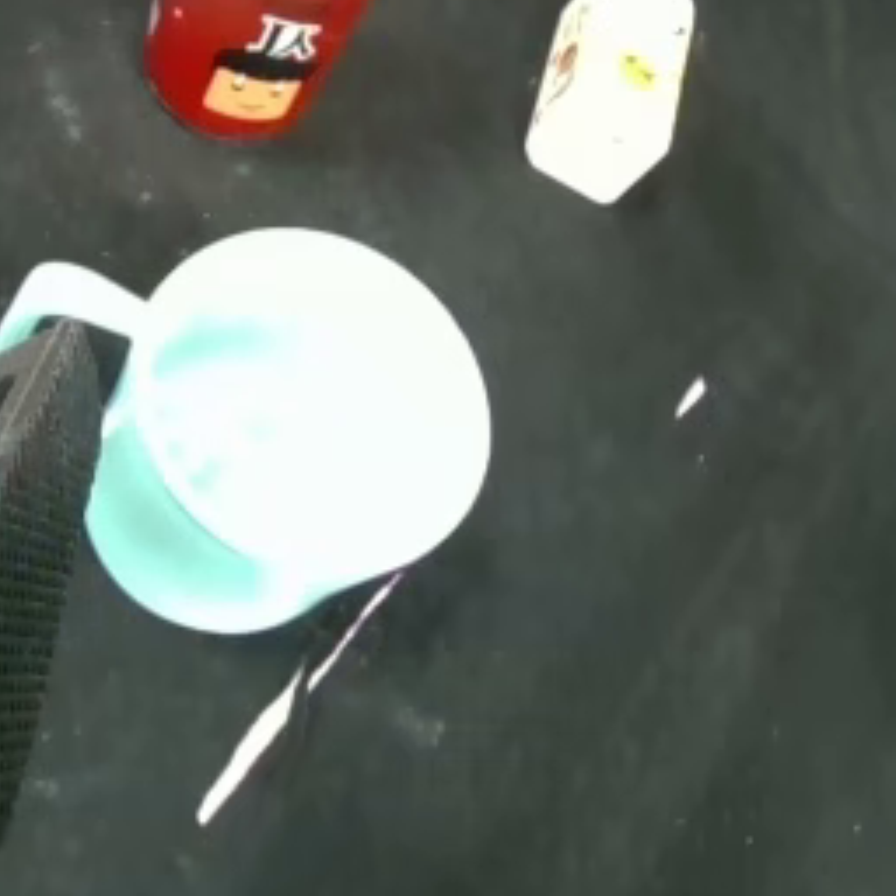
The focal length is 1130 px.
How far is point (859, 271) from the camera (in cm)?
48.5
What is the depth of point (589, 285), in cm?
41.4
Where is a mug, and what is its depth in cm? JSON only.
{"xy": [288, 421], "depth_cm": 23.5}
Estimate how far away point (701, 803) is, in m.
0.351
